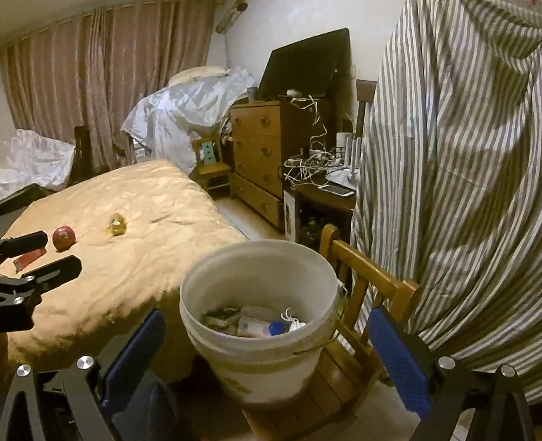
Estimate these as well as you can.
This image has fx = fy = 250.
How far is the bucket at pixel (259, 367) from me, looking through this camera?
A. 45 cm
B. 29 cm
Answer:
B
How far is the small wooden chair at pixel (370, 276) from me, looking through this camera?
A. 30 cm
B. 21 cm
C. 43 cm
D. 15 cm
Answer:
C
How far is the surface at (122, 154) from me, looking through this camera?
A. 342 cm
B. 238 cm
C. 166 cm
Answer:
B
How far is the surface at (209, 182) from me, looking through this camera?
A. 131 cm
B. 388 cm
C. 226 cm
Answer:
C
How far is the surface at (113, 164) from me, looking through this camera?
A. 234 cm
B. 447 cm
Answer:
A
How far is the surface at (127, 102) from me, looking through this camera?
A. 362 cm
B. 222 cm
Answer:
B
